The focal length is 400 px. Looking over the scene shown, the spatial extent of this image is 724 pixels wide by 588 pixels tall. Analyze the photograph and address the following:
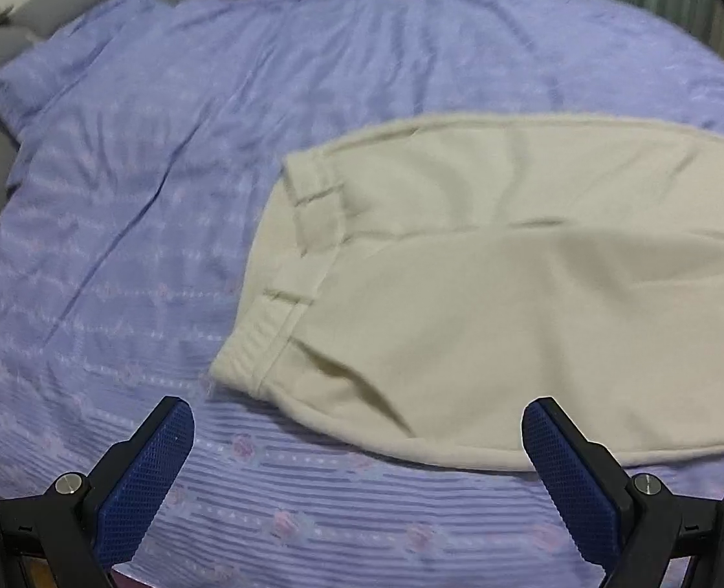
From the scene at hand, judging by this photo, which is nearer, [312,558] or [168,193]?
[312,558]

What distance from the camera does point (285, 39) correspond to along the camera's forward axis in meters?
0.762

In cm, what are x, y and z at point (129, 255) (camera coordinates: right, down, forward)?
(-28.5, -4.7, 42.7)

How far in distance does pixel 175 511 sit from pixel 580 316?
13.77 inches

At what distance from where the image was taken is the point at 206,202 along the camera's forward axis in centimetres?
45.5

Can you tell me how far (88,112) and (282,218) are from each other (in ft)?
1.422

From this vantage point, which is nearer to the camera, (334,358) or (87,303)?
(334,358)

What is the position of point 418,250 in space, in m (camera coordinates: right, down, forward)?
(0.050, -0.038, 0.343)

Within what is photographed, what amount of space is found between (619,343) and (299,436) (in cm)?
26.1

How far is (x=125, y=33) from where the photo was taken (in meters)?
0.707

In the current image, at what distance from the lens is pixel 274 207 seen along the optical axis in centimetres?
41.4

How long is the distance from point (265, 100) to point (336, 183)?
271mm

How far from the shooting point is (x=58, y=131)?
471 mm

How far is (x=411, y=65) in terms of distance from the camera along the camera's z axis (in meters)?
0.567

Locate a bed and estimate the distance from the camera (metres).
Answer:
[167, 209], 0.463 metres

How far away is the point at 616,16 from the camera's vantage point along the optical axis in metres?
0.820

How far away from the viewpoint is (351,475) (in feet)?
0.818

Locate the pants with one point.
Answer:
(556, 288)

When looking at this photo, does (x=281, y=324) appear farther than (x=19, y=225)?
No
